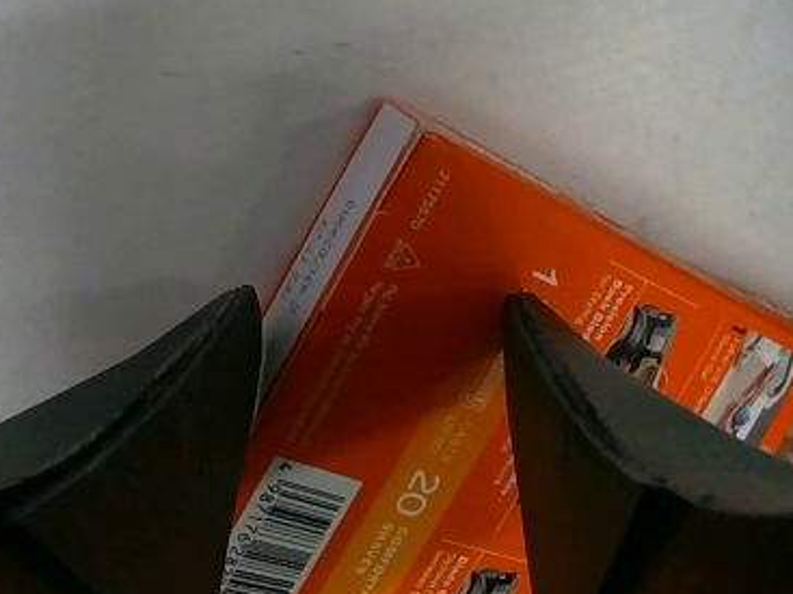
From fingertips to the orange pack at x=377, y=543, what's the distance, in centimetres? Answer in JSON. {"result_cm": 4.5}
